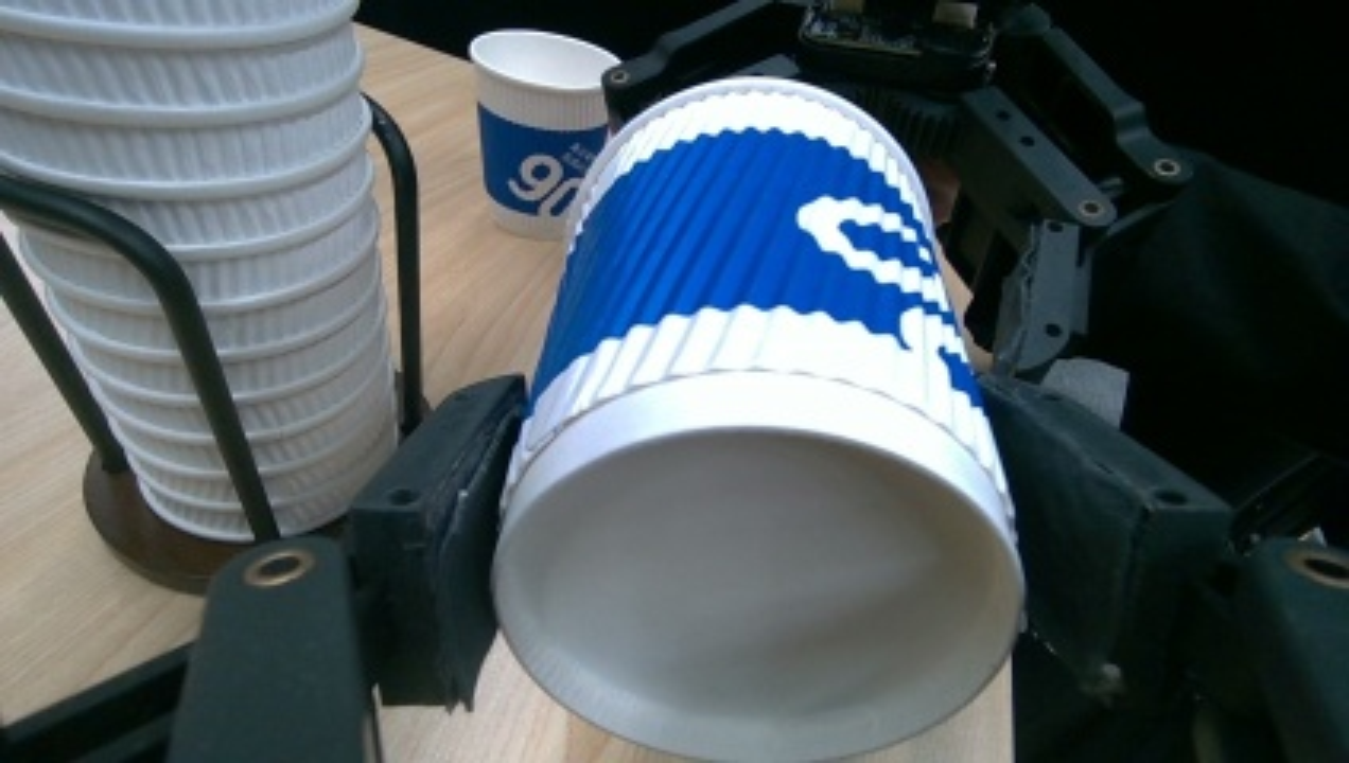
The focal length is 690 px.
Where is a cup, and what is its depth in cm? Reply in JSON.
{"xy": [755, 567], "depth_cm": 7.3}
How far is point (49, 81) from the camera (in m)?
0.124
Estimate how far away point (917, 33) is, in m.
0.170
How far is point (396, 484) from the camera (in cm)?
7.1
